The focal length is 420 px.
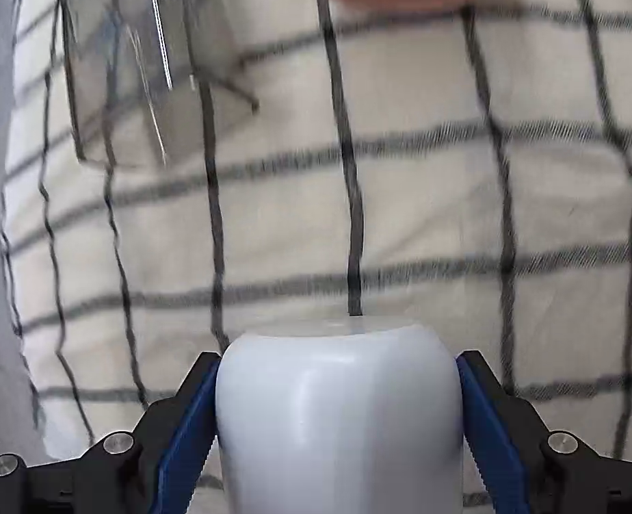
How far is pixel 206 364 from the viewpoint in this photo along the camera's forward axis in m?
0.106

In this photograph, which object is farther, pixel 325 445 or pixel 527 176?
pixel 527 176

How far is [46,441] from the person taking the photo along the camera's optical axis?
238 mm

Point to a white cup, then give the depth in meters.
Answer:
(340, 473), 0.081 meters

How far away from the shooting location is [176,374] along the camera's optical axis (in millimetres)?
191

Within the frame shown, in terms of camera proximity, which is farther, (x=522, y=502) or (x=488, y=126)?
(x=488, y=126)

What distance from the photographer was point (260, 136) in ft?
0.554

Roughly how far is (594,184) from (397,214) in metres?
0.077

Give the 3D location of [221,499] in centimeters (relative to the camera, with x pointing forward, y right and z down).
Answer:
(19.1, -5.1, 12.6)

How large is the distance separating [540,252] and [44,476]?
0.163 m

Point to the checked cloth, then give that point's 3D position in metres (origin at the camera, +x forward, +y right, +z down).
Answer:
[470,206], at (0.145, 0.056, -0.018)

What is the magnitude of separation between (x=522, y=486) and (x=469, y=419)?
32 mm

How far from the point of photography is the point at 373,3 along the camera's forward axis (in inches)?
5.55

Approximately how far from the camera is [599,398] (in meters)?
0.133

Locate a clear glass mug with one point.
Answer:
(148, 54)

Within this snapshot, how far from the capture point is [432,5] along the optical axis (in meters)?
0.134

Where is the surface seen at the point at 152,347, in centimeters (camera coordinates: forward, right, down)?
(19.5, -8.1, 4.5)

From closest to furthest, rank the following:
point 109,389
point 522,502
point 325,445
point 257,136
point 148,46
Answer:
point 522,502 → point 325,445 → point 148,46 → point 257,136 → point 109,389

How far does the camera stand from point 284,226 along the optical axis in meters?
0.168

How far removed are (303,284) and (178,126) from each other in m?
0.092
